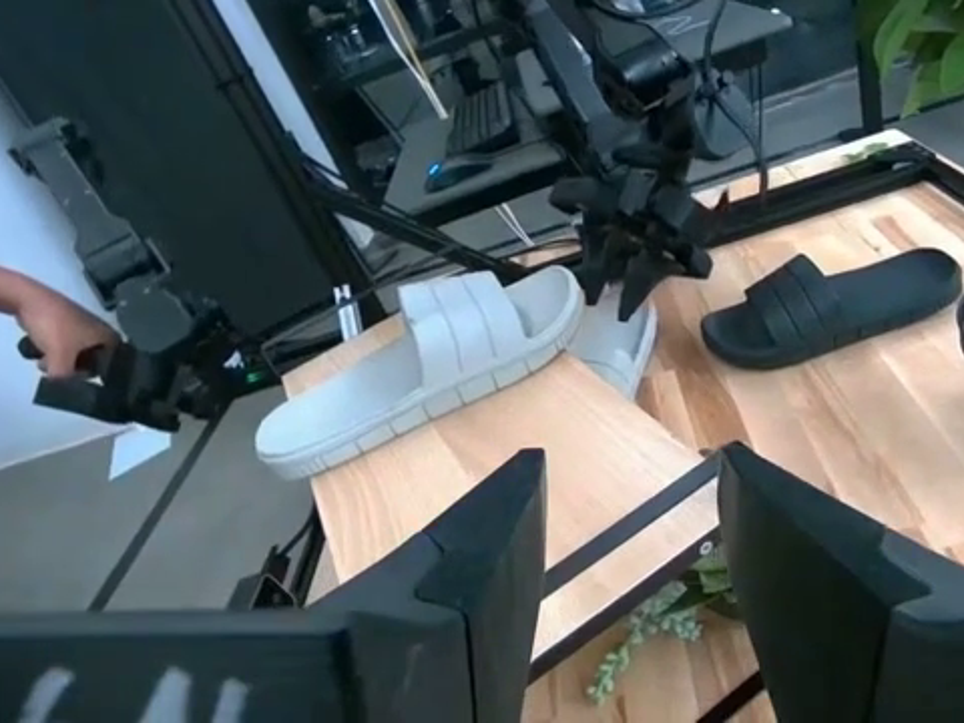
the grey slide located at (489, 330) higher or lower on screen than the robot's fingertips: Higher.
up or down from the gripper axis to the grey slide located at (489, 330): Down.
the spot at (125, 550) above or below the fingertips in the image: Below.
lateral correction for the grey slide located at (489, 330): Left.
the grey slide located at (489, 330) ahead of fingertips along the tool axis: 334 millimeters.
